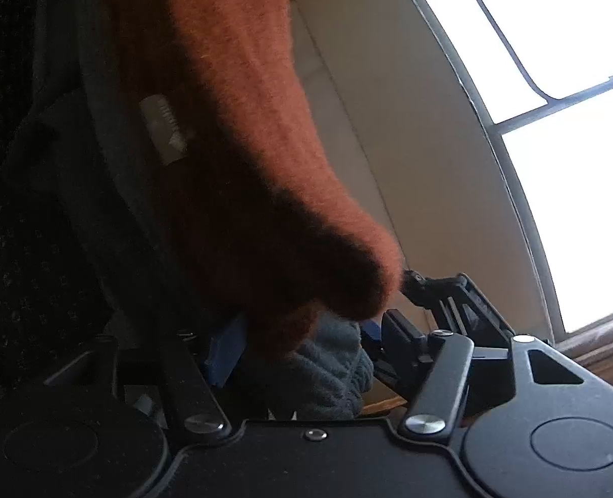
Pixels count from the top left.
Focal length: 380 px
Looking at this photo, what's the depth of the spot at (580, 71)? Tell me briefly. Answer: The depth is 0.977 m.
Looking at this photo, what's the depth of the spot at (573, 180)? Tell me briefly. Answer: The depth is 1.050 m.
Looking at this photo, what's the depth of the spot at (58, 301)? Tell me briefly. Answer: The depth is 0.152 m.
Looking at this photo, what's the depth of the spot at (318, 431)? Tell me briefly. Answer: The depth is 0.063 m.
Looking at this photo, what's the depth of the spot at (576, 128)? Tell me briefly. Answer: The depth is 1.019 m.
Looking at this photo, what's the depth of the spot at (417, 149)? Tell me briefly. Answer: The depth is 1.123 m.
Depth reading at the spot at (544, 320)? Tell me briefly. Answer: Close to 1.073 m.
